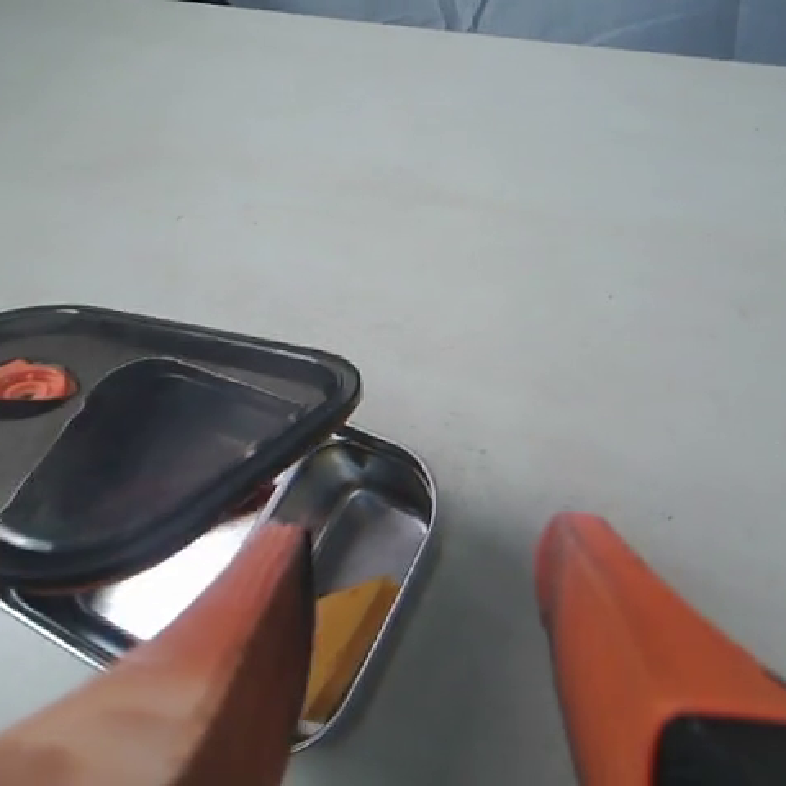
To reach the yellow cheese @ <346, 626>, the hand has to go left.
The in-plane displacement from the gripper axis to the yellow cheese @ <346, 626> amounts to 0.041 m left and 0.184 m down.
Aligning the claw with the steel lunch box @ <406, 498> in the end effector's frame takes 0.013 m left and 0.153 m down.
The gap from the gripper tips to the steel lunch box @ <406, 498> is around 0.322 m.
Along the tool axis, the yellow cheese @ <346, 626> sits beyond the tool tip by 0.218 m.
